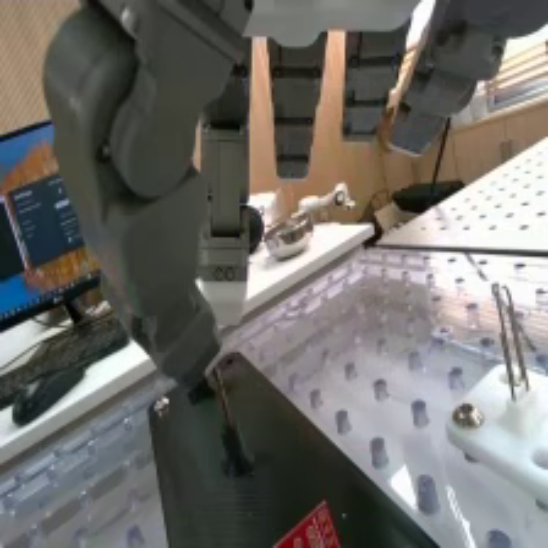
- closest between point (336, 74) and point (57, 280): point (57, 280)
- closest between point (329, 187) and point (204, 453): point (204, 453)
- closest between point (148, 390) and point (52, 297): point (148, 390)
- range point (52, 297) to point (329, 187) (m): 2.469
- lens-to-point (89, 385) distance (m): 0.541
- point (204, 453) to point (89, 385) straight line (m): 0.469
- measured distance point (57, 280) to point (336, 74) (m): 2.756
